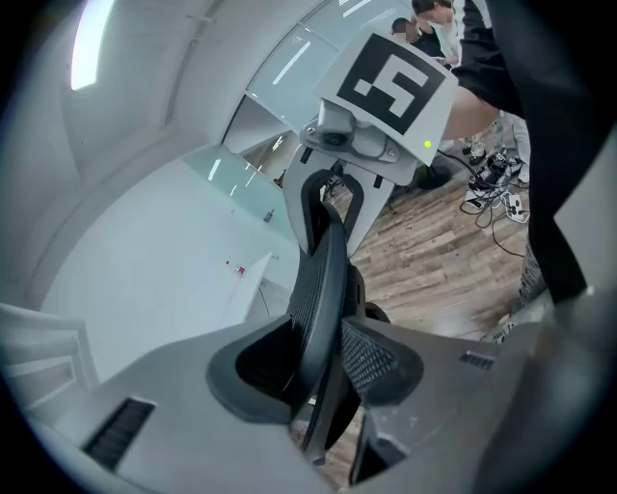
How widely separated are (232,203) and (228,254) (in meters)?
0.73

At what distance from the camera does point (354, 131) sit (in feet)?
0.29

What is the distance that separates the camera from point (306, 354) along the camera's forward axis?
0.07 m

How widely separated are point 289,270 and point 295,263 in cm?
15.3

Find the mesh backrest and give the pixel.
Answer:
(322, 289)

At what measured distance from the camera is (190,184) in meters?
1.44

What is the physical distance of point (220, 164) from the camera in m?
1.84

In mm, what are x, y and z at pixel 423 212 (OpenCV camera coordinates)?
(1179, -337, 1284)

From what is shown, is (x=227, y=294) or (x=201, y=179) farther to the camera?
(x=201, y=179)

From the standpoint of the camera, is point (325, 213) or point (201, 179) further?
point (201, 179)

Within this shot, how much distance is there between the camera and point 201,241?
1329 mm

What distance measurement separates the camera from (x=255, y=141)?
2.87 metres

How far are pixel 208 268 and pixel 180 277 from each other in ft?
0.94

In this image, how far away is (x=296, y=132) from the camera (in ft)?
5.64

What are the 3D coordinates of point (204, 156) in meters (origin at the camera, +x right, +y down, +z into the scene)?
(-1.600, -1.329, 1.702)

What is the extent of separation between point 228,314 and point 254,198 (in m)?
1.59

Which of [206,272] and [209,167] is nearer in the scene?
[206,272]

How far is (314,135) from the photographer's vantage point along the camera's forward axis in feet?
0.34
